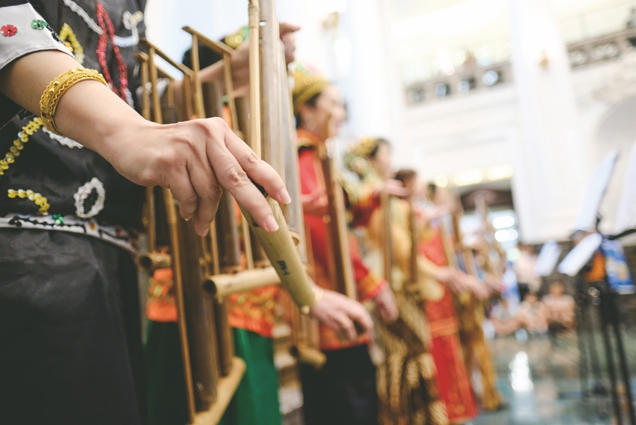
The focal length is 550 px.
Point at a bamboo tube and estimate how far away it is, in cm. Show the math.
Pixel: (198, 320)
Edges: (188, 222), (207, 408)
Apparent size = sqrt((207 - 188)^2 + (408 - 222)^2) = 187 px
Real size ≈ 30.2 cm
Distance from the camera = focal length * real size / apparent size = 550 * 30.2 / 187 = 88.8 cm
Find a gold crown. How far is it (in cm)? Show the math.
Pixel: (305, 86)
Edges: (296, 114), (310, 72)
Apparent size = sqrt((310 - 296)^2 + (114 - 72)^2) = 44 px
Real size ≈ 12.9 cm
Distance from the camera = focal length * real size / apparent size = 550 * 12.9 / 44 = 161.2 cm
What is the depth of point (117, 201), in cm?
84.9
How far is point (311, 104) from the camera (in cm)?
164.0
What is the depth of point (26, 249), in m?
0.73
